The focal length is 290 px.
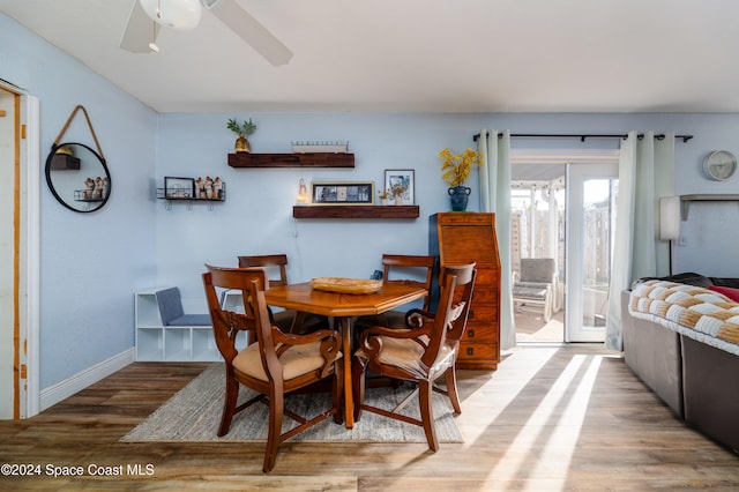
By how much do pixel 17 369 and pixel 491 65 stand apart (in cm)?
391

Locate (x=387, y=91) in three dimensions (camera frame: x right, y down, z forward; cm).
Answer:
(16, -139, 263)

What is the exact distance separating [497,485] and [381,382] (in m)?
1.00

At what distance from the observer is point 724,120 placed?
2994 mm

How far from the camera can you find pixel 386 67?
7.42ft

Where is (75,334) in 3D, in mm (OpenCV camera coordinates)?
(-2244, 674, 2225)

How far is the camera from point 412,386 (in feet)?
7.66

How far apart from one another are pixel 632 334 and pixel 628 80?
2.13 metres

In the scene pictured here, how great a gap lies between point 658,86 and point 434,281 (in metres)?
2.55

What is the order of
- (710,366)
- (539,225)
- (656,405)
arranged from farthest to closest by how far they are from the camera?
(539,225), (656,405), (710,366)

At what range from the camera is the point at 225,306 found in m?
2.79

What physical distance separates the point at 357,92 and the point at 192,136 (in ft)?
5.88

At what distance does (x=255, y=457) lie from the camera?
1.56m

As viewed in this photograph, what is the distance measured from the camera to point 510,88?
2.56 metres

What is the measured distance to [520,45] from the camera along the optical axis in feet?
6.54

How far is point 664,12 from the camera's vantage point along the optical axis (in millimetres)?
1691

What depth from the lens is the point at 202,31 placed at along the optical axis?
1874 millimetres

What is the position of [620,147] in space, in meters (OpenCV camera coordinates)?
(2.60, -1.02, 3.01)

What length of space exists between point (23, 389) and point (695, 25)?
487 cm

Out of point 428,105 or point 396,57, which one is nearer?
point 396,57

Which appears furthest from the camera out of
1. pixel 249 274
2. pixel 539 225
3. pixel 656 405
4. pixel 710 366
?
pixel 539 225

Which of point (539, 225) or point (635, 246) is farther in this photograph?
point (539, 225)
